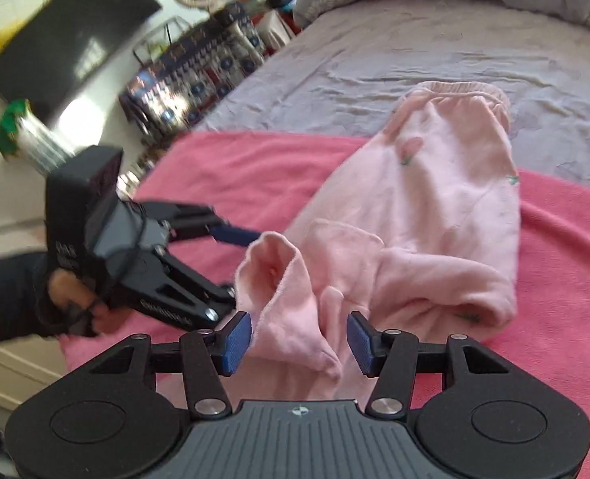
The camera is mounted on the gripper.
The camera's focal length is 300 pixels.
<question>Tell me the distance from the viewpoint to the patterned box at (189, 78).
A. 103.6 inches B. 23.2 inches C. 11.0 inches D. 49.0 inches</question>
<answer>D</answer>
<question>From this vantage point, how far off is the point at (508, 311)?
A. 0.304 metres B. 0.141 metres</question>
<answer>B</answer>
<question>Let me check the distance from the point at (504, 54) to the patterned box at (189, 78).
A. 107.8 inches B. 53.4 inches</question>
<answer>B</answer>
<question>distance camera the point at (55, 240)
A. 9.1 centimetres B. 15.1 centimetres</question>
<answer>B</answer>
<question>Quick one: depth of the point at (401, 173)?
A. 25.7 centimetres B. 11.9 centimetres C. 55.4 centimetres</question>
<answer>A</answer>
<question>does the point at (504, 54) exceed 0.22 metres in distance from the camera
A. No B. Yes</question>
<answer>B</answer>
